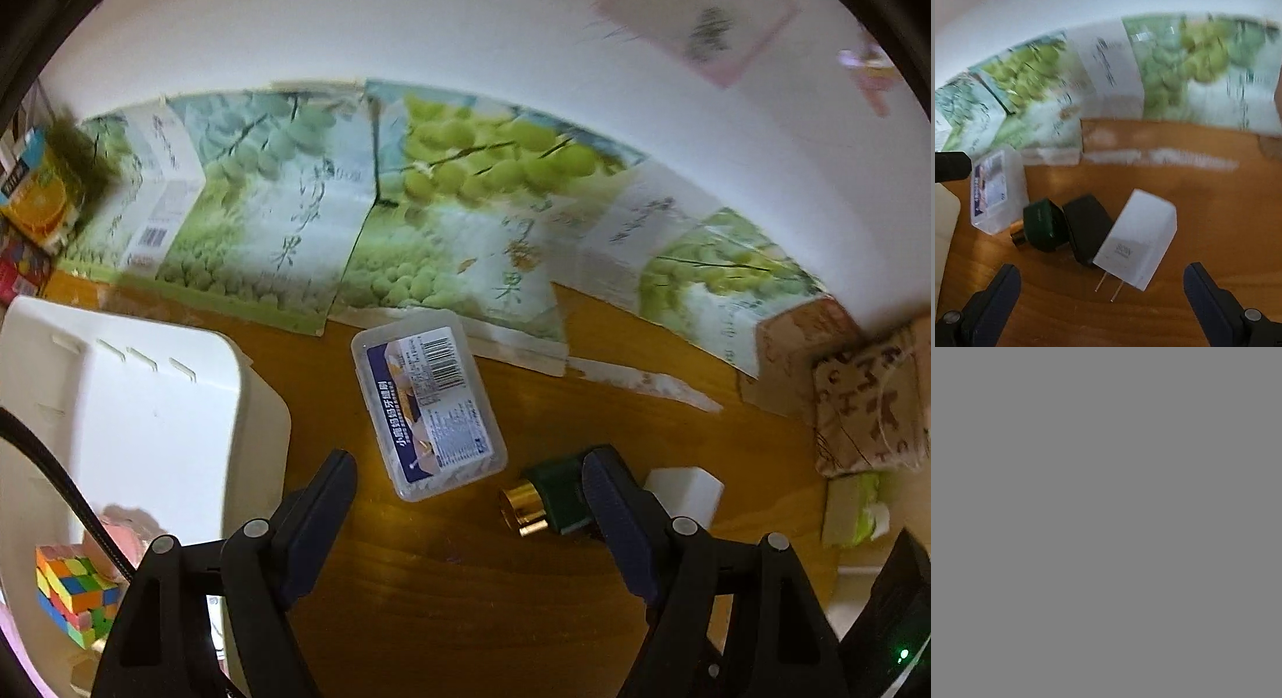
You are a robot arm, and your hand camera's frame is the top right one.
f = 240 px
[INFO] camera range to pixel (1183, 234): 18 cm.
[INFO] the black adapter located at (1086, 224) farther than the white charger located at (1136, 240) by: 5 cm.
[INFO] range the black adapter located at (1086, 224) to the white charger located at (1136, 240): 6 cm.
